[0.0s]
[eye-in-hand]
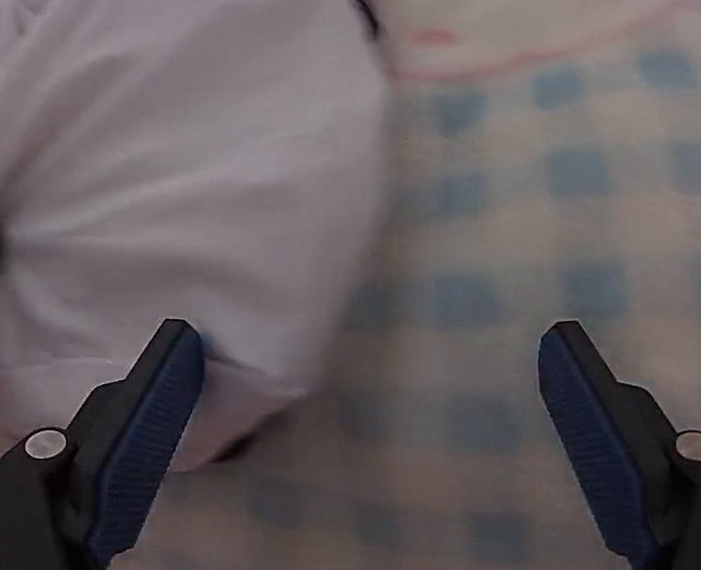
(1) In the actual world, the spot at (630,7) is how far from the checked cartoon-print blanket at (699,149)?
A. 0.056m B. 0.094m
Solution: A. 0.056m
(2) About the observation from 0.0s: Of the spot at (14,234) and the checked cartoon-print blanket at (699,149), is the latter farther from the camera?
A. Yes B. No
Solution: B. No
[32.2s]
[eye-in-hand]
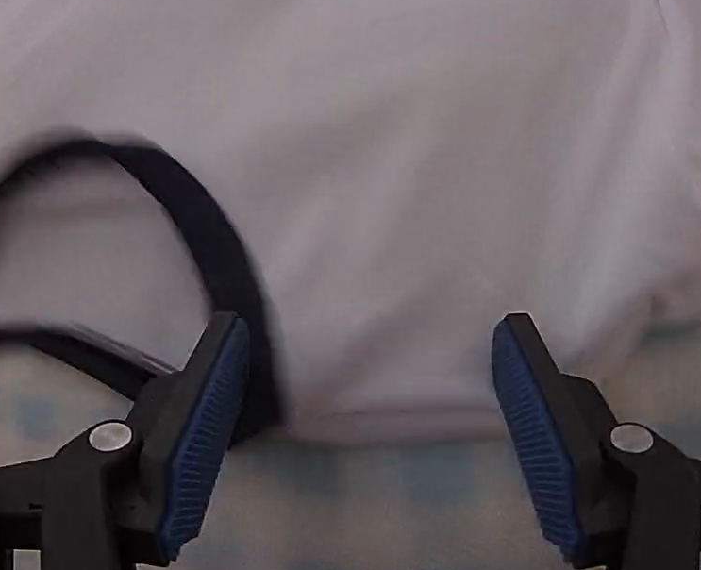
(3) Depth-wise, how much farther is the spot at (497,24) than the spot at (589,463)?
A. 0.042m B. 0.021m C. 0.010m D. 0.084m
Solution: D. 0.084m
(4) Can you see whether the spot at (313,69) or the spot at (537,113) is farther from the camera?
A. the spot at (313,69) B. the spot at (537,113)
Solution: A. the spot at (313,69)
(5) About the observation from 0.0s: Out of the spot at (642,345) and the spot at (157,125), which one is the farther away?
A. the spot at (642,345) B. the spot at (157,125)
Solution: B. the spot at (157,125)
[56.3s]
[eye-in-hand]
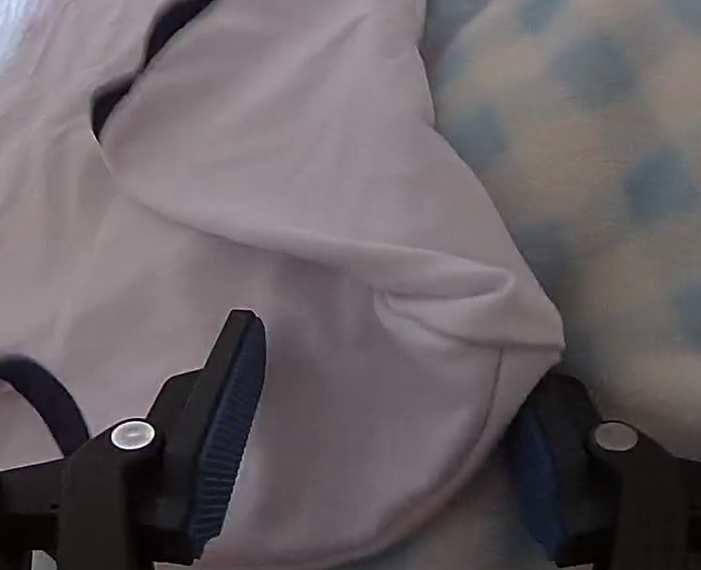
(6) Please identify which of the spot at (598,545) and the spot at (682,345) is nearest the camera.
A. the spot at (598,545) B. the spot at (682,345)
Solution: A. the spot at (598,545)
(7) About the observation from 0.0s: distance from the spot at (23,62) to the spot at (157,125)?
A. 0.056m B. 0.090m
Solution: A. 0.056m
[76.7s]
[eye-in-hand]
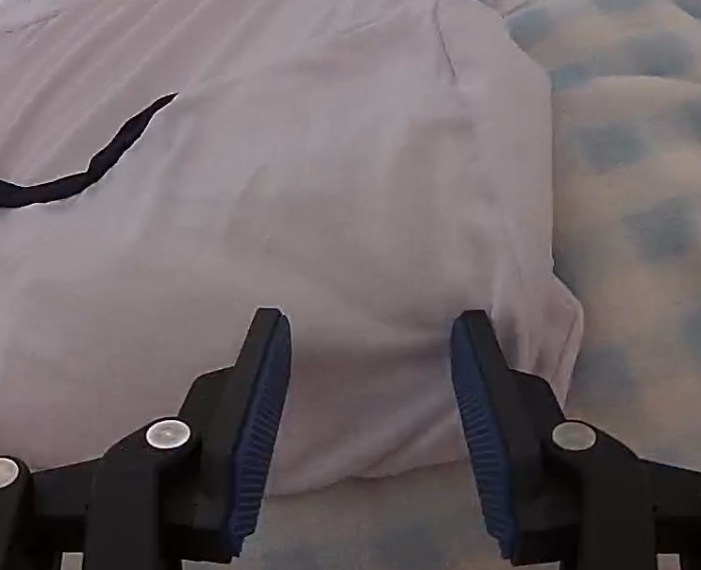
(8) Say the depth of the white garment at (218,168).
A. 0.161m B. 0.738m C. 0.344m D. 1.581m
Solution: A. 0.161m
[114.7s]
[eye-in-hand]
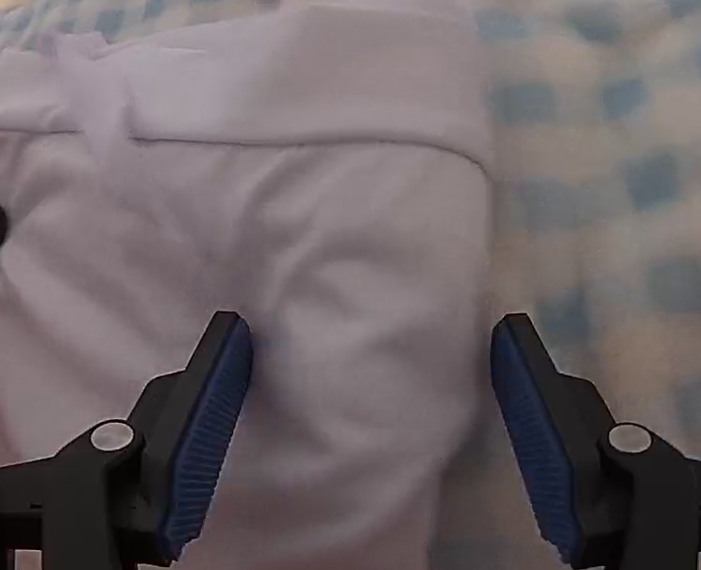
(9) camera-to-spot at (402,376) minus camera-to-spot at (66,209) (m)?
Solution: -0.030m
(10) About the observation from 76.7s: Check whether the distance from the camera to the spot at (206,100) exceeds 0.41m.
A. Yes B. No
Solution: B. No
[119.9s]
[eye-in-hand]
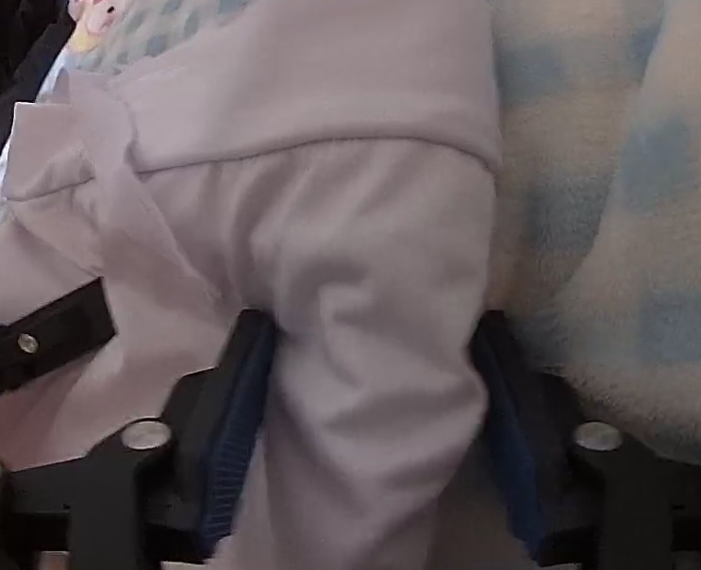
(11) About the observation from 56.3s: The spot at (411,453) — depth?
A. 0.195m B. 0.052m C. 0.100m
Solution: C. 0.100m
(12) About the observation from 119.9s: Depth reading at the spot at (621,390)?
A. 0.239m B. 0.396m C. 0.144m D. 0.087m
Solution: D. 0.087m
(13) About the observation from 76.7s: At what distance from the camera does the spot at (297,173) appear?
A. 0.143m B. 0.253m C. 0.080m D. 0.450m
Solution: A. 0.143m
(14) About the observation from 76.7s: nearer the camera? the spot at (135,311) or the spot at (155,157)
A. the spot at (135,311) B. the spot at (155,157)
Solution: A. the spot at (135,311)
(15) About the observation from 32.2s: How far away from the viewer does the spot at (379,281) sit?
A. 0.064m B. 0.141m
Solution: B. 0.141m
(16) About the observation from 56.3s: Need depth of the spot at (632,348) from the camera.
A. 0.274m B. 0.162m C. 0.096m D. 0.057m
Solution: C. 0.096m
